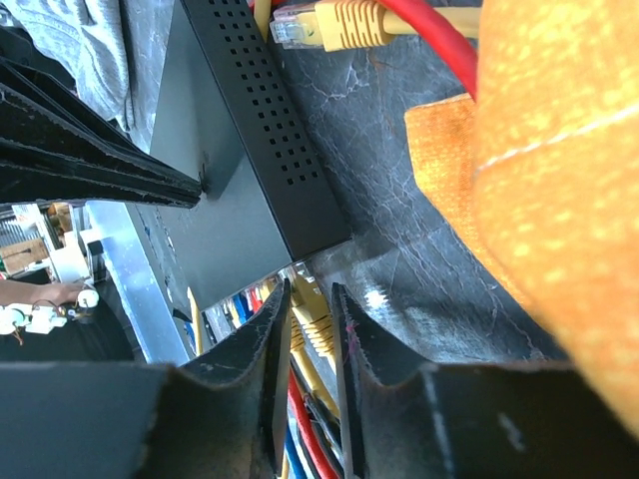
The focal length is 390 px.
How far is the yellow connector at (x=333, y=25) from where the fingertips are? 9.1 cm
